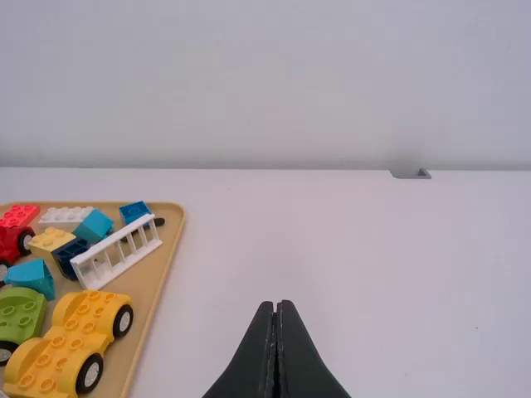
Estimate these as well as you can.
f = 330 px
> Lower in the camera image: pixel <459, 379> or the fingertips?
Pixel <459, 379>
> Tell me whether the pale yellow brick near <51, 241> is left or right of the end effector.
Left
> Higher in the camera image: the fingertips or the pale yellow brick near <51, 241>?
The pale yellow brick near <51, 241>
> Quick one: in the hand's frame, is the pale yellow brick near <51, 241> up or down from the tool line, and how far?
Down: 12.6 centimetres
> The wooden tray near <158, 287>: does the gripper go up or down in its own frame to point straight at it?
Down
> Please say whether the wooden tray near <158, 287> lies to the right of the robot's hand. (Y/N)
N
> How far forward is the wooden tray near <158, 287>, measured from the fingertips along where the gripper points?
18.7 centimetres
